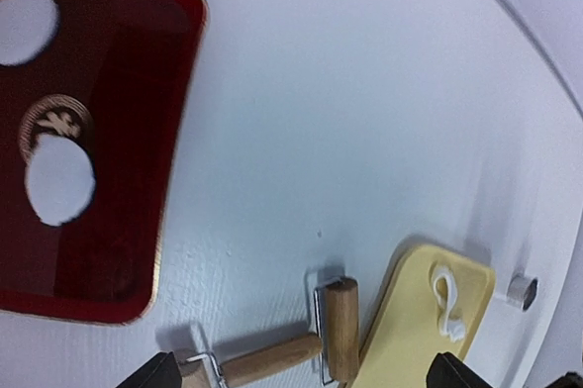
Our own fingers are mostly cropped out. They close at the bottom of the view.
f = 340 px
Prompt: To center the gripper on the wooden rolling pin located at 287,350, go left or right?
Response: left

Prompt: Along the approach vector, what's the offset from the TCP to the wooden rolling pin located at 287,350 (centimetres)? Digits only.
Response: 12.1

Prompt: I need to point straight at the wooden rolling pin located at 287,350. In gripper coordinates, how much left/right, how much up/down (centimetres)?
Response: left 1.8, down 13.9

